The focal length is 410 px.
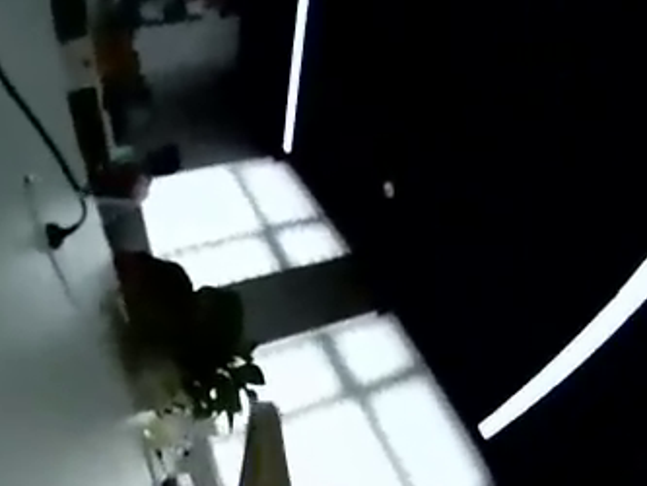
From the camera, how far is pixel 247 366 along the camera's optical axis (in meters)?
1.06

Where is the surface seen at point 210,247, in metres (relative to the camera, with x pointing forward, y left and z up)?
(3.475, 0.982, -0.027)

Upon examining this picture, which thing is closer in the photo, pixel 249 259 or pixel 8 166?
pixel 8 166

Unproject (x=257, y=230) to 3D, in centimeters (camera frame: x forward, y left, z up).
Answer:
(372.1, 60.4, 12.3)

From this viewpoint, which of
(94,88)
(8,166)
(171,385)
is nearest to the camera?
(8,166)

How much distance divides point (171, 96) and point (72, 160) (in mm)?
4460

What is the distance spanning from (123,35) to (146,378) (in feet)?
8.15

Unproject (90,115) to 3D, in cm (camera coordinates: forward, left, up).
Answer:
(249.2, 163.0, 99.3)

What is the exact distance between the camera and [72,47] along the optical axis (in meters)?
1.99

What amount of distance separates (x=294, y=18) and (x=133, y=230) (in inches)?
122.15

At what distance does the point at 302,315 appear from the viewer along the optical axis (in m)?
3.11

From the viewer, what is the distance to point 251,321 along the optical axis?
9.817ft

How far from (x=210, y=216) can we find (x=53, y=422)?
11.838ft

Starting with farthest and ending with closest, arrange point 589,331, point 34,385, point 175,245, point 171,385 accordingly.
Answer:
point 175,245 → point 589,331 → point 171,385 → point 34,385

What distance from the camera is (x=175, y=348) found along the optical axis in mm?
989

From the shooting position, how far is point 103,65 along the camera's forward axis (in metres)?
2.27

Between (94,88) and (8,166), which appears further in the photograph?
(94,88)

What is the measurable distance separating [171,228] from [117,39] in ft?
5.97

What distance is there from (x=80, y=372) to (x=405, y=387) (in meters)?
2.80

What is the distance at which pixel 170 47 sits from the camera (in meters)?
4.17

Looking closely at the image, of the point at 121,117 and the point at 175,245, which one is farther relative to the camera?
the point at 175,245

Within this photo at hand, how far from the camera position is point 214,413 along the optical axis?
1012 millimetres

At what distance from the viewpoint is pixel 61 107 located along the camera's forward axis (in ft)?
2.21
